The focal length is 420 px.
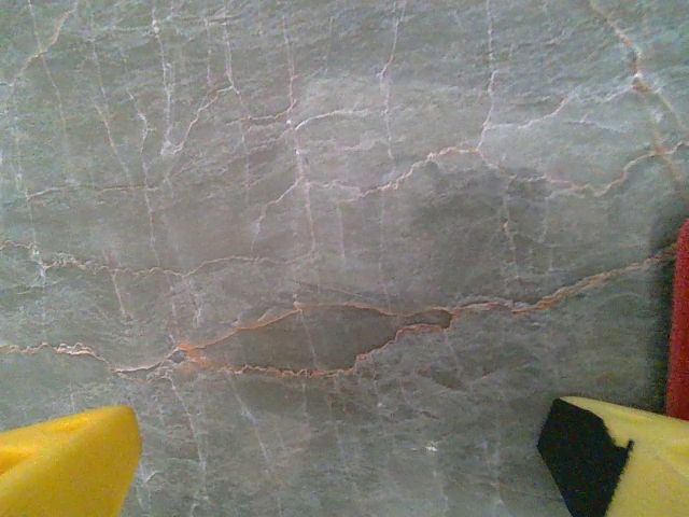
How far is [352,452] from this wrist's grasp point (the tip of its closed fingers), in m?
0.018

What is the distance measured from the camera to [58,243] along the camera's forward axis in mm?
127

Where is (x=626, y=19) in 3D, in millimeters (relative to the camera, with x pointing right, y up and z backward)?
(55, 46, -81)

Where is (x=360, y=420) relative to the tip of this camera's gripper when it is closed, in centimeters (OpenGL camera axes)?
(0.4, -0.5, -1.1)

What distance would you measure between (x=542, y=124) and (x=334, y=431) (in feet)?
0.281

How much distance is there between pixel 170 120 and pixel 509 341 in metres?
0.101

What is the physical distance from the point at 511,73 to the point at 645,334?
0.060m

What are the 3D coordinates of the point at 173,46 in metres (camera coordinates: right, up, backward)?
(-0.043, 0.055, -0.110)

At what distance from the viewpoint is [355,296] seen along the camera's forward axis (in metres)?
0.102

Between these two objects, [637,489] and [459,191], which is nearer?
[637,489]

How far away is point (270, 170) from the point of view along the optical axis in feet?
0.344

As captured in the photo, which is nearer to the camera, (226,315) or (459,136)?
(459,136)

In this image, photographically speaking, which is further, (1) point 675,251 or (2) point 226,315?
(2) point 226,315

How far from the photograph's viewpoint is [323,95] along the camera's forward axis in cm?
9.9

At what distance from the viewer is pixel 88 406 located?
0.129 meters

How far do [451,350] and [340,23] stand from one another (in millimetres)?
79

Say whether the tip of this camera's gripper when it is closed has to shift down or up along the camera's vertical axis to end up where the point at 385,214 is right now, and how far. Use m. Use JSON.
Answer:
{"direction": "up", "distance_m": 0.045}

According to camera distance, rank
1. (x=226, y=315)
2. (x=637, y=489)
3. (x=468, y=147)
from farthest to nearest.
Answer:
(x=226, y=315)
(x=468, y=147)
(x=637, y=489)

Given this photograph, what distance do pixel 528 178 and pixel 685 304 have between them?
38 mm

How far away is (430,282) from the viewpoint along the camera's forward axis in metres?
0.096

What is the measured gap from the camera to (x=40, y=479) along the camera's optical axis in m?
0.066

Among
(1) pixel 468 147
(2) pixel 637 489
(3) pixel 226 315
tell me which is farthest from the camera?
(3) pixel 226 315

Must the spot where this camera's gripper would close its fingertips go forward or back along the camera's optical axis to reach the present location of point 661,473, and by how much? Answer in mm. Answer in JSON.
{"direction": "back", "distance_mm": 31}

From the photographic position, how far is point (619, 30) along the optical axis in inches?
3.21

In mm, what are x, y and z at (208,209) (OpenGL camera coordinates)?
(-34, 13, -111)

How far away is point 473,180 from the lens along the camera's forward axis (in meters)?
0.092

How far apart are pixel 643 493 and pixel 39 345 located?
158mm
